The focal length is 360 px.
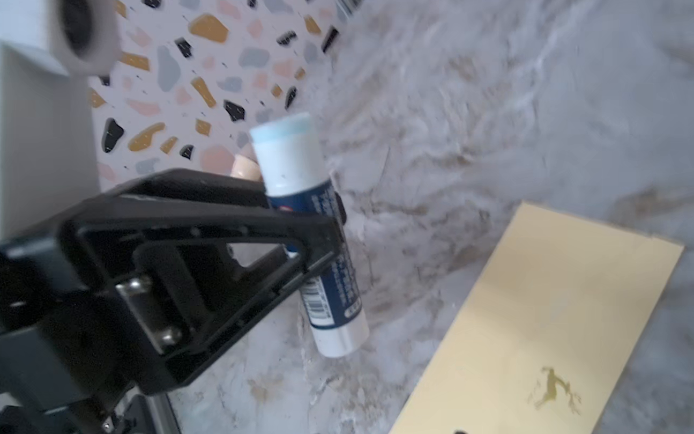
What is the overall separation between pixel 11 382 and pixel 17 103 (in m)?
0.078

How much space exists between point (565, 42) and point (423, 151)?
0.167 m

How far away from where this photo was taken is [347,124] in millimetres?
543

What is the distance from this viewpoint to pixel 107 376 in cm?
13.2

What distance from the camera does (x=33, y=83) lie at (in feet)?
0.425

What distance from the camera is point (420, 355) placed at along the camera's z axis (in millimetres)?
275

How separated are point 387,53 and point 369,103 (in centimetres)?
9.7

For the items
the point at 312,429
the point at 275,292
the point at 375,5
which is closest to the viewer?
the point at 275,292

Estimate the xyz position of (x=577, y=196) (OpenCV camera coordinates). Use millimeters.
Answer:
(174, -14, 254)

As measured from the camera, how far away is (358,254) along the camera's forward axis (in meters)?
0.384

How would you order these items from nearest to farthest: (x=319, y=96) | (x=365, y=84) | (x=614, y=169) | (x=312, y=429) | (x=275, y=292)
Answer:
(x=275, y=292) → (x=614, y=169) → (x=312, y=429) → (x=365, y=84) → (x=319, y=96)

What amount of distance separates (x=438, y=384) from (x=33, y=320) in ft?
0.748

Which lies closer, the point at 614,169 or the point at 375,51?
the point at 614,169

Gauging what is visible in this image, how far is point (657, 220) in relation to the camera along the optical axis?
210 mm

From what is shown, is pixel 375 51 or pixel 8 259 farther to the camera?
pixel 375 51

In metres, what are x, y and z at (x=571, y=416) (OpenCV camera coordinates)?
(0.131, 0.108, 0.188)

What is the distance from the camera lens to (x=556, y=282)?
23.2cm

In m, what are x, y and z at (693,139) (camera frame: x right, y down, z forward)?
(0.232, -0.049, 0.220)

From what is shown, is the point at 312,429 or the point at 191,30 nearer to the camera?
the point at 312,429

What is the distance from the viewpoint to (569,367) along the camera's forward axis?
201 millimetres

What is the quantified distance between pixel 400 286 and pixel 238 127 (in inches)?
21.04

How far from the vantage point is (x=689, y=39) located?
0.257 m

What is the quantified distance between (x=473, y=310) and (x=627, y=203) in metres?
0.127
